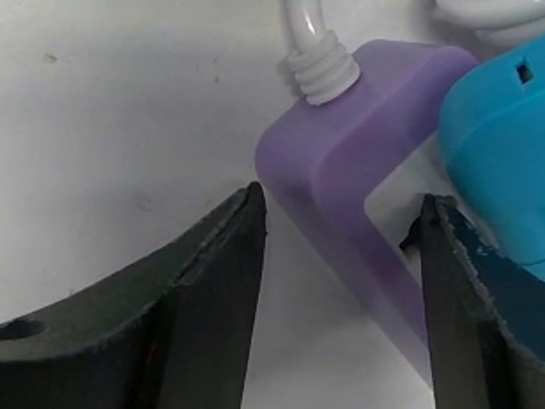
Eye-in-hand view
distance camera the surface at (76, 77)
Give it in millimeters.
I'd say 147 mm.

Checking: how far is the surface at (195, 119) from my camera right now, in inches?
Around 6.2 in.

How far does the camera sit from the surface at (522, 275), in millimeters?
Maybe 96 mm.

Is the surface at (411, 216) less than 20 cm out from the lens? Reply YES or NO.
YES

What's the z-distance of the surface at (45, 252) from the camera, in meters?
Maybe 0.153 m.

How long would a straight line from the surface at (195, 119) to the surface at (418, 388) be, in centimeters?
I'd say 10.0 cm.

